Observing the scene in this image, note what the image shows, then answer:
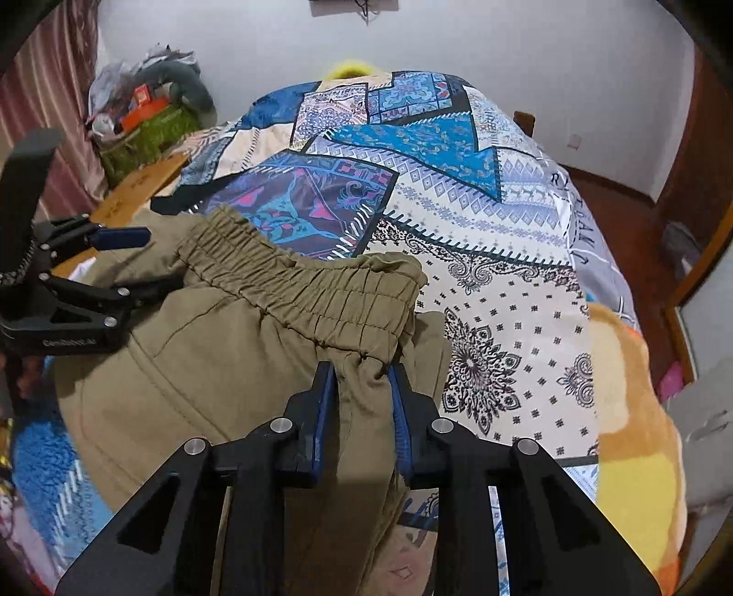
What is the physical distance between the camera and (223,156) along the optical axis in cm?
53.0

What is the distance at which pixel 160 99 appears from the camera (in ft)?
3.19

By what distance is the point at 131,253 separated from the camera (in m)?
0.19

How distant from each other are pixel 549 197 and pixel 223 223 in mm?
403

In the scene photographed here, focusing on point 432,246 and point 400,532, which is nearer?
point 400,532

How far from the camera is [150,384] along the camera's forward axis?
0.12 metres

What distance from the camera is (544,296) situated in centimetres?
22.4

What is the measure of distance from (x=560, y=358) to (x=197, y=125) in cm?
199.7

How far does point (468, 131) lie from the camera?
0.42 metres

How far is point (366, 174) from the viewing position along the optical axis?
0.30 meters

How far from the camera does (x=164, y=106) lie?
1.01m

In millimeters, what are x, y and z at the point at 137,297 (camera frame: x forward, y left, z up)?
(138, 138, 4)

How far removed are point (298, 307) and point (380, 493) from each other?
0.321 feet

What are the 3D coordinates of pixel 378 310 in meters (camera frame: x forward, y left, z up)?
(0.132, -0.010, -0.003)

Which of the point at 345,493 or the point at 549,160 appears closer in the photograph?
the point at 345,493

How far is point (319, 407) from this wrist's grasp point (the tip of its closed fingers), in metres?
0.04

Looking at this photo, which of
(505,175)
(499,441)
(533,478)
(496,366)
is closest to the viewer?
(533,478)

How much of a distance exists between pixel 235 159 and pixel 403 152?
413mm

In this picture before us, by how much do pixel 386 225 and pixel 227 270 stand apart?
17.6 centimetres

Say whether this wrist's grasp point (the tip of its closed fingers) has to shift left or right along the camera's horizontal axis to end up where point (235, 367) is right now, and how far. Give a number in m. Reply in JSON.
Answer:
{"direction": "left", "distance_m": 0.062}

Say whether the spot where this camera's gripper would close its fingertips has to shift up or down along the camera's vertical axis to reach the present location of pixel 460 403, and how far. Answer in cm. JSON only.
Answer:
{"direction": "down", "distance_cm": 2.8}

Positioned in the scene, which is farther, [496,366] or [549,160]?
[549,160]

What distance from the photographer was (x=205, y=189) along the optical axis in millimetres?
466

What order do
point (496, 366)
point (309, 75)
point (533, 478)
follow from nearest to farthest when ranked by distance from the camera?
1. point (533, 478)
2. point (496, 366)
3. point (309, 75)

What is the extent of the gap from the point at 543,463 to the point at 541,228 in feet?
1.07

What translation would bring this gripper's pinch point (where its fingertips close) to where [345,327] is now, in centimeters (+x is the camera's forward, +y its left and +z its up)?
(0.2, 0.7, 2.6)

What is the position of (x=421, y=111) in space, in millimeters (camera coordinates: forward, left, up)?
(493, -135, 410)
